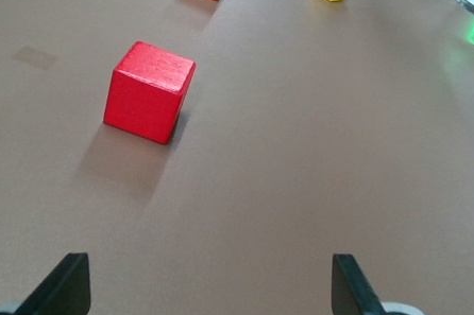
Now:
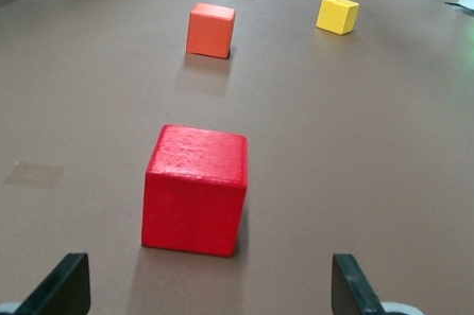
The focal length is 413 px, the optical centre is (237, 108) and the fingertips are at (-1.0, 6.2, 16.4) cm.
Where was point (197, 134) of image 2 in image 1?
[160, 53]
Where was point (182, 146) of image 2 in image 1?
[145, 59]
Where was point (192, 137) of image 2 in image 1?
[156, 54]
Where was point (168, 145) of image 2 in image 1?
[135, 56]
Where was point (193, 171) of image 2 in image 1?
[147, 77]
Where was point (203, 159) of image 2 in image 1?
[157, 71]
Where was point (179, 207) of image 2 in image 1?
[132, 101]
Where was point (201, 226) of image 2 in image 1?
[146, 117]
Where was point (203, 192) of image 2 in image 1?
[150, 93]
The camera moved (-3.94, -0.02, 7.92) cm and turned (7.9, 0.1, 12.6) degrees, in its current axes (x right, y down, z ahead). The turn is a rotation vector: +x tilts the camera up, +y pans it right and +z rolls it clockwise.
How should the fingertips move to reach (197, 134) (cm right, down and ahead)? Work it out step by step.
Match in image 1: (160, 53)
Lens distortion: small
With the camera's turn undone = (160, 53) rotated by (-7.9, -0.1, -12.6) degrees = (156, 128)
Parallax in x = 156 - 197 = -41 px
Pixels from centre = 156 - 237 = -81 px
Depth = (focal length × move right - pixels from centre × move ahead) / parallax = (413 × (-3.94) - (-81) × 7.92) / (-41) = (-1627.22 - (-641.52)) / (-41) = -985.7 / (-41) = 24.0 cm
Right of the camera = (x - centre x) × depth / focal length = (197 - 237) × 24.0 / 413 = -2.3 cm
Down from the camera = (y - centre y) × depth / focal length = (134 - 108) × 24.0 / 413 = 1.5 cm
From the fingertips = (right, down, depth) - fingertips = (-2.3, 1.5, 24.0) - (-1.0, 6.2, 16.4) = (-1.3, -4.7, 7.6) cm
Is that point where the fingertips would close? no
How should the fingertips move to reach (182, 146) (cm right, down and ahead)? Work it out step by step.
Match in image 1: (145, 59)
Lens distortion: small
With the camera's turn undone = (145, 59) rotated by (-7.9, -0.1, -12.6) degrees = (142, 137)
Parallax in x = 142 - 182 = -40 px
Pixels from centre = 142 - 237 = -95 px
Depth = (focal length × move right - pixels from centre × move ahead) / parallax = (413 × (-3.94) - (-95) × 7.92) / (-40) = (-1627.22 - (-752.4)) / (-40) = -874.82 / (-40) = 21.9 cm
Right of the camera = (x - centre x) × depth / focal length = (182 - 237) × 21.9 / 413 = -2.9 cm
Down from the camera = (y - centre y) × depth / focal length = (146 - 108) × 21.9 / 413 = 2.0 cm
From the fingertips = (right, down, depth) - fingertips = (-2.9, 2.0, 21.9) - (-1.0, 6.2, 16.4) = (-1.9, -4.2, 5.5) cm
Is that point where the fingertips would close? no
